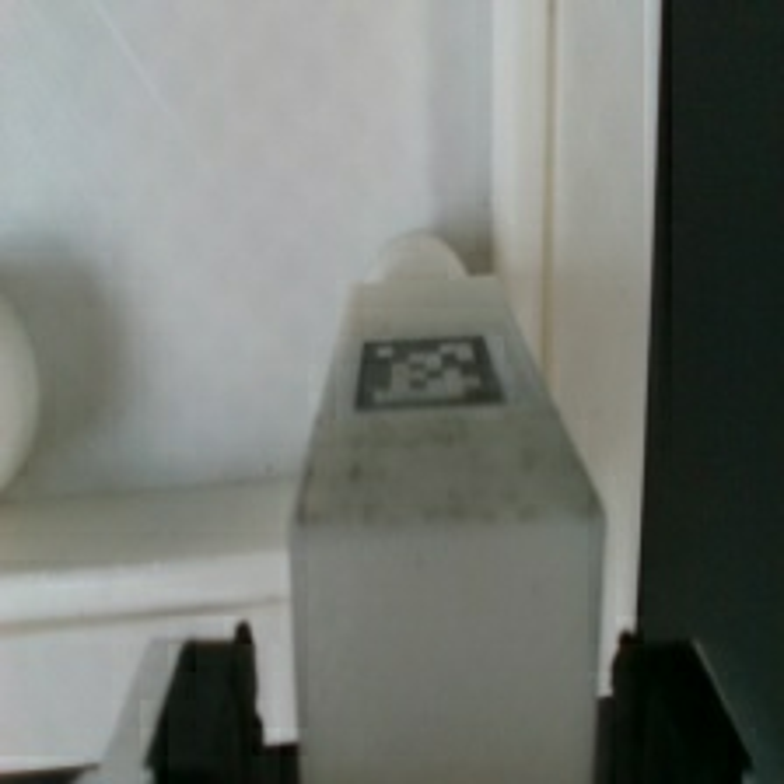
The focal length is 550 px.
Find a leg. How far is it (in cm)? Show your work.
Pixel: (439, 491)
Edge pixels: (295, 511), (600, 511)
Apparent size = 600 - 295 = 305 px
True size ≈ 3.0 cm
Distance = focal length · true size / apparent size = 550 · 3.0 / 305 = 5.4 cm
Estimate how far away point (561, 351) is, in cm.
11.8
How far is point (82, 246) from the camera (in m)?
0.14
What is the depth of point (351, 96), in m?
0.13
